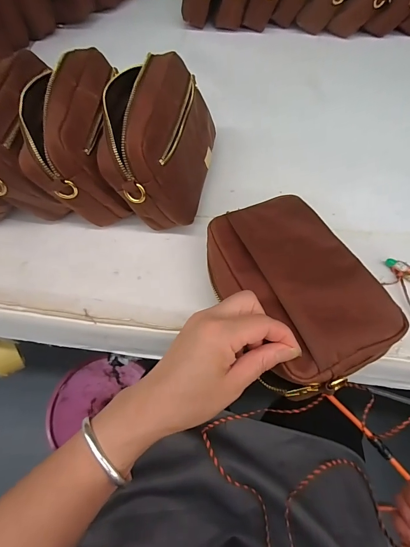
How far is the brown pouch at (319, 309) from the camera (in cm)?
31.4
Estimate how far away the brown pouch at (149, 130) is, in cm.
37.4
